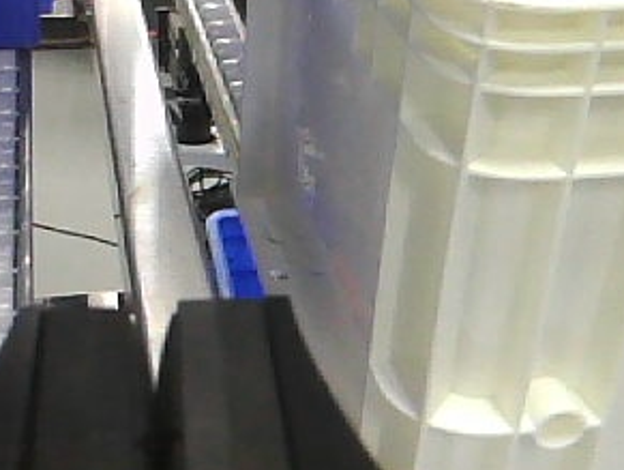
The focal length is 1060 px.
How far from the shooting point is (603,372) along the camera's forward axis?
33.4 cm

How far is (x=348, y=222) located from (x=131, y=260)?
0.533 feet

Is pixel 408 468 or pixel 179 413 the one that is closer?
pixel 179 413

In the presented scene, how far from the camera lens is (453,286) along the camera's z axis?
309 mm

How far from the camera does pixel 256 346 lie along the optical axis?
106mm

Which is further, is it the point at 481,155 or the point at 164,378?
the point at 481,155

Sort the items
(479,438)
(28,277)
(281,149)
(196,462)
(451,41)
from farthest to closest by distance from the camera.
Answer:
(28,277) → (281,149) → (479,438) → (451,41) → (196,462)

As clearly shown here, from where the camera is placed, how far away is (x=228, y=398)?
0.099 m

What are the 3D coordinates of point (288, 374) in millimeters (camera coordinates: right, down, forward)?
(-2, 13, 103)

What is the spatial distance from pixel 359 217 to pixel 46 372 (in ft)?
0.895

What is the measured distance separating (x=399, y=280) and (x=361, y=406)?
0.256 ft

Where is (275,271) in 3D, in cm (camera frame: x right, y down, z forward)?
(-1.8, 1.7, 51.3)

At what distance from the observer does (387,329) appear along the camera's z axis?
13.52 inches

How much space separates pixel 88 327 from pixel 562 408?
0.247m

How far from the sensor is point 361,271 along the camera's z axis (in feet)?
1.240

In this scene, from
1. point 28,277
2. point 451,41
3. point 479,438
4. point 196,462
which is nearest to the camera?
point 196,462

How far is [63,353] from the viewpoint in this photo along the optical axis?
106mm

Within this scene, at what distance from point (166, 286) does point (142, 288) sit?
0.036 feet

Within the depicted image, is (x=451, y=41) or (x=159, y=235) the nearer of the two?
(x=451, y=41)

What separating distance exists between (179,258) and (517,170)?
24.4 centimetres

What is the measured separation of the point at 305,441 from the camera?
9.4 cm

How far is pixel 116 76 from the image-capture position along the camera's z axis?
0.662 meters

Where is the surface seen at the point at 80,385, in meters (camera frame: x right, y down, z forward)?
(-0.022, 0.014, 0.101)
